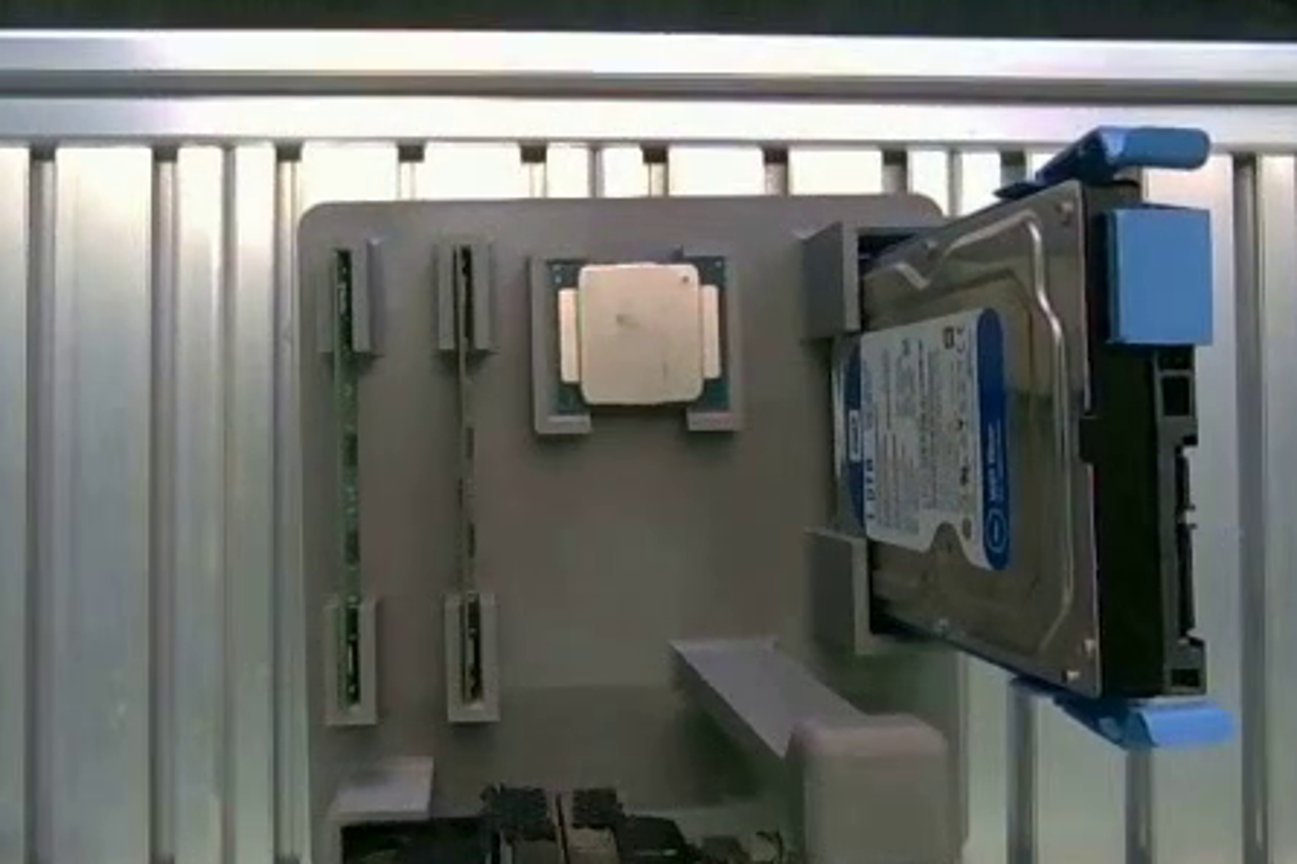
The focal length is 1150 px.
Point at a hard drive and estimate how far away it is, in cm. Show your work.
Pixel: (1013, 434)
Endpoints: (1005, 204), (1023, 672)
Size in pixels = √((1023 − 1005)² + (672 − 204)²) = 468 px
True size ≈ 10.1 cm
Depth = focal length × true size ÷ size in pixels = 1150 × 10.1 ÷ 468 = 24.8 cm
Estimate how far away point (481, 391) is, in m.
0.36
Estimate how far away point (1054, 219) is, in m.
0.23
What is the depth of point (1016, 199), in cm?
24.7
